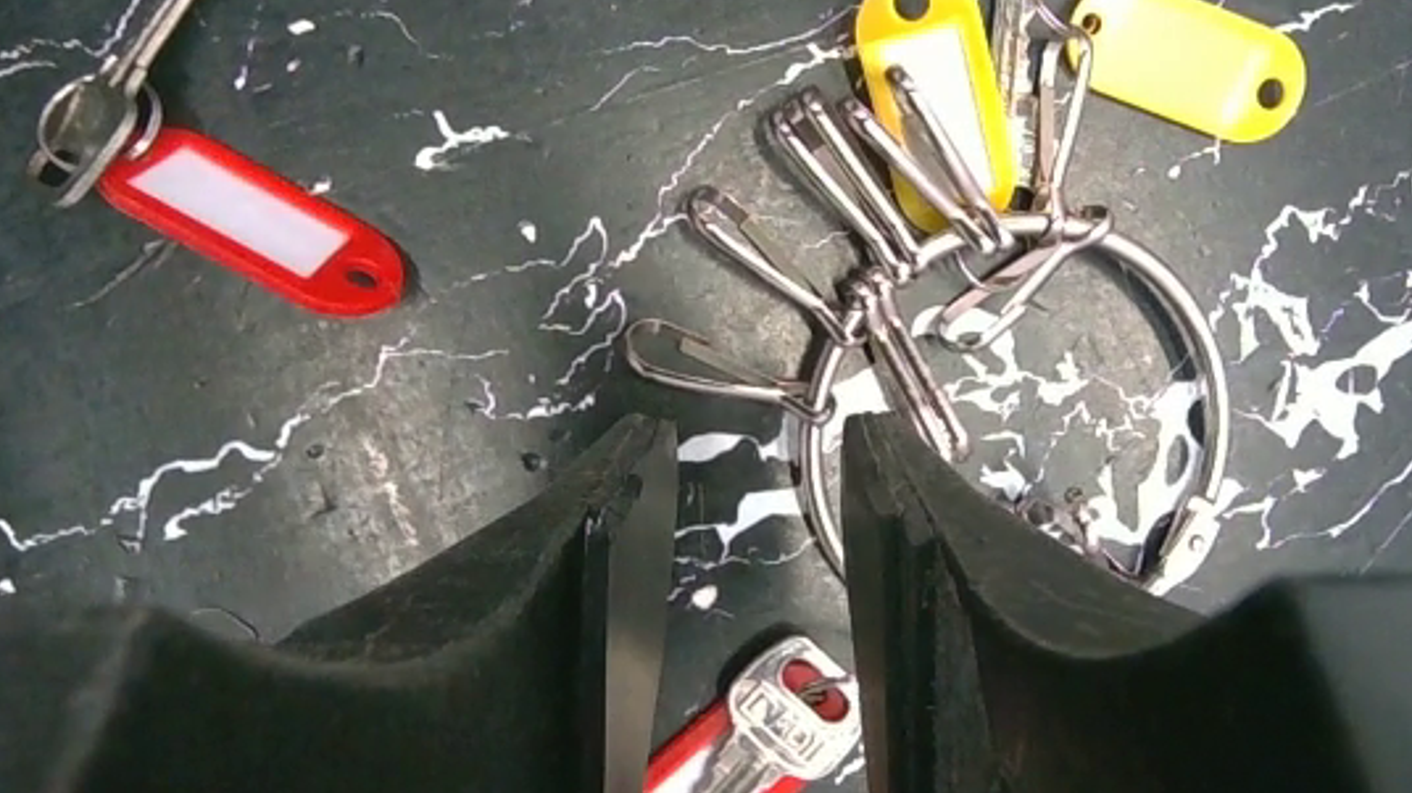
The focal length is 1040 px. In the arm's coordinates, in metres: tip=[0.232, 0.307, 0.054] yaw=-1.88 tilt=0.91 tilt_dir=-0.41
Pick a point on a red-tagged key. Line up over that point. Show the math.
Red-tagged key: pixel (683, 767)
Going straight down, the gripper lands at: (703, 401)
Gap right in the picture ≈ -0.003 m
Gap up in the picture ≈ -0.065 m
Picture right, in the arm's axes = (cos(yaw), sin(yaw)) = (cos(-1.88), sin(-1.88)) = (-0.304, -0.953)
Picture up, in the arm's axes = (-sin(yaw), cos(yaw)) = (0.953, -0.304)
Move = gap right · picture right + gap up · picture up = -0.003 · (-0.304, -0.953) + (-0.065) · (0.953, -0.304) = (-0.061, 0.023) m
Target = tip + move = (0.232, 0.307) + (-0.061, 0.023) = (0.171, 0.330) m
Distance to move = √((-0.061)² + 0.023²) = 0.065 m
Lined up already (within 0.02 m)? 0.065 ≥ 0.02, so no
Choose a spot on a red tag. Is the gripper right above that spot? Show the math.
Red tag: pixel (233, 212)
Going straight down, the gripper lands at: (703, 401)
Gap right in the picture ≈ -0.075 m
Gap up in the picture ≈ 0.031 m
Picture right, in the arm's axes = (cos(yaw), sin(yaw)) = (cos(-1.88), sin(-1.88)) = (-0.304, -0.953)
Picture up, in the arm's axes = (-sin(yaw), cos(yaw)) = (0.953, -0.304)
Move = gap right · picture right + gap up · picture up = -0.075 · (-0.304, -0.953) + 0.031 · (0.953, -0.304) = (0.052, 0.062) m
Target = tip + move = (0.232, 0.307) + (0.052, 0.062) = (0.284, 0.369) m
Distance to move = √(0.052² + 0.062²) = 0.081 m
Lined up (within 0.02 m)? 0.081 ≥ 0.02, so no
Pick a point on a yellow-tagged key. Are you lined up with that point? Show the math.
Yellow-tagged key: pixel (1181, 56)
Going straight down, the gripper lands at: (703, 401)
Gap right in the picture ≈ 0.091 m
Gap up in the picture ≈ 0.065 m
Picture right, in the arm's axes = (cos(yaw), sin(yaw)) = (cos(-1.88), sin(-1.88)) = (-0.304, -0.953)
Picture up, in the arm's axes = (-sin(yaw), cos(yaw)) = (0.953, -0.304)
Move = gap right · picture right + gap up · picture up = 0.091 · (-0.304, -0.953) + 0.065 · (0.953, -0.304) = (0.034, -0.106) m
Target = tip + move = (0.232, 0.307) + (0.034, -0.106) = (0.266, 0.201) m
Distance to move = √(0.034² + (-0.106)²) = 0.111 m
Lined up (within 0.02 m)? 0.111 ≥ 0.02, so no
